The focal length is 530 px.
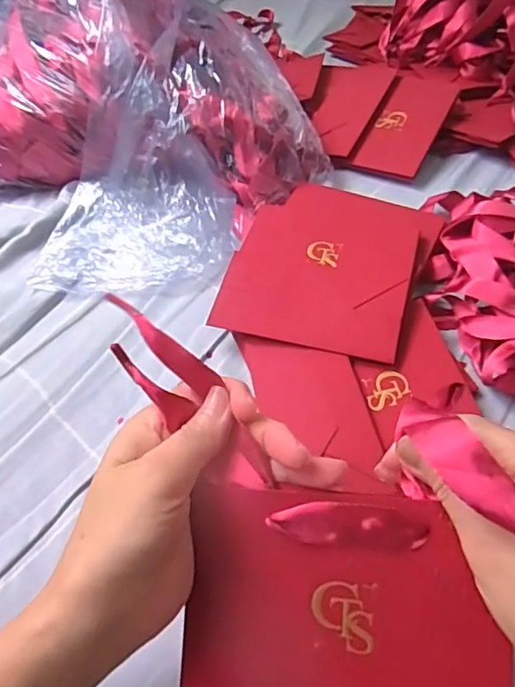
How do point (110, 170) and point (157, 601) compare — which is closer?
point (157, 601)

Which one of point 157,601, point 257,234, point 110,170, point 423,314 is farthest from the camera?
point 110,170

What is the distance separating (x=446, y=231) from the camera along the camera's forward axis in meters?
0.44

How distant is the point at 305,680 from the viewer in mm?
237

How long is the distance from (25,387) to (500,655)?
33.9 cm

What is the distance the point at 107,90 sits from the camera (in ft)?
1.53

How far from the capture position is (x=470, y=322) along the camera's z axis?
0.39 meters

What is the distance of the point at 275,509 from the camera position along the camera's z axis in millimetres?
235

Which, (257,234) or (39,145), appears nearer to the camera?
(257,234)

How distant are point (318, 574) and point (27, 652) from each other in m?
0.12

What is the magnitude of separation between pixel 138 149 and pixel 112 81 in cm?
6.1

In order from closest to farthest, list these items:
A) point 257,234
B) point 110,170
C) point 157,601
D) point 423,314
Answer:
point 157,601 < point 423,314 < point 257,234 < point 110,170

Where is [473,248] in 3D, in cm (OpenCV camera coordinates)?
(16.9, -7.5, 41.3)

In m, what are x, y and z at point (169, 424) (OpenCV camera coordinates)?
(-0.040, 0.036, 0.242)

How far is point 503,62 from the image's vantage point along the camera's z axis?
601mm

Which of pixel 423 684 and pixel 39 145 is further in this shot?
pixel 39 145

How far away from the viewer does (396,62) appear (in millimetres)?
666

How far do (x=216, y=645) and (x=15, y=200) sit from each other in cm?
49.4

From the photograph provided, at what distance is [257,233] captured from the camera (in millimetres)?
448

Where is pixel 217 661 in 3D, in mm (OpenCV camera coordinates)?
(-18, 140, 240)

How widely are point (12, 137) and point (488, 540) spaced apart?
1.761 ft

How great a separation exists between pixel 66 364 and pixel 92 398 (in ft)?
0.13

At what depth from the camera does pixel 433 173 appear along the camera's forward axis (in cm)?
54.6
